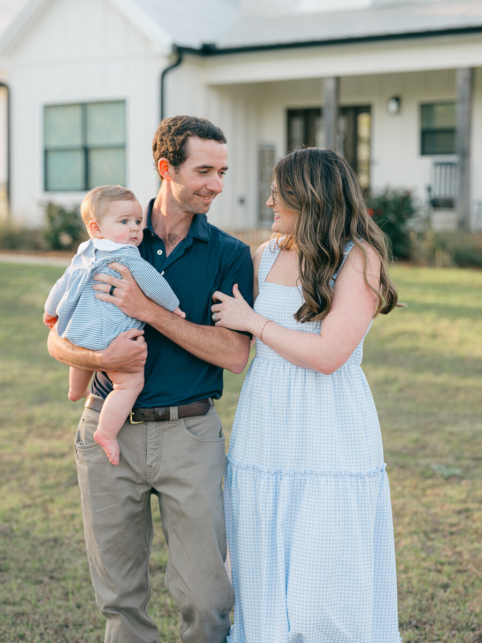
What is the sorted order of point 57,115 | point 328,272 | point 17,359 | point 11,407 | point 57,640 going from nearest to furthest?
point 328,272 → point 57,640 → point 11,407 → point 17,359 → point 57,115

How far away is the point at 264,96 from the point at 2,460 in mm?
12832

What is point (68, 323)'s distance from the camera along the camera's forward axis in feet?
8.90

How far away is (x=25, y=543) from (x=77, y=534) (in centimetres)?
28

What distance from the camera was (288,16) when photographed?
16276 millimetres

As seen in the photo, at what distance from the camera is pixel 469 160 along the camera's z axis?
14037 mm

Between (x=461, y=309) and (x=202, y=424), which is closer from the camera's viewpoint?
(x=202, y=424)

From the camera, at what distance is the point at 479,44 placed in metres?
13.3

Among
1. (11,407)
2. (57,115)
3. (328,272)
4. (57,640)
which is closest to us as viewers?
(328,272)

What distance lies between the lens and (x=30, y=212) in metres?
16.5

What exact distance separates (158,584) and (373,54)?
38.8ft

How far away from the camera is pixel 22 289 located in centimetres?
1099

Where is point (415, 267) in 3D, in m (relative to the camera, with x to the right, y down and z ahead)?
(2.61, -0.80, 12.29)

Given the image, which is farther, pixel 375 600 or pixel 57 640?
pixel 57 640

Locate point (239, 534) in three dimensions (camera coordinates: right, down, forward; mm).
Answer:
(-5, 688, 2709)

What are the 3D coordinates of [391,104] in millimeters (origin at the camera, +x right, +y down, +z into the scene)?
(2894, -4155, 15640)

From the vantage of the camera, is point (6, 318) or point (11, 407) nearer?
point (11, 407)

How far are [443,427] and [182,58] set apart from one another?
10504mm

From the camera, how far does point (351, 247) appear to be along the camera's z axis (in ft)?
8.67

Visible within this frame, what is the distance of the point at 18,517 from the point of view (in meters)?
4.77

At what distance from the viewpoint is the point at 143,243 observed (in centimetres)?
286

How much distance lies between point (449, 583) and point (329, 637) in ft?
5.32

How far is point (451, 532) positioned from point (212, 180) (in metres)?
2.72
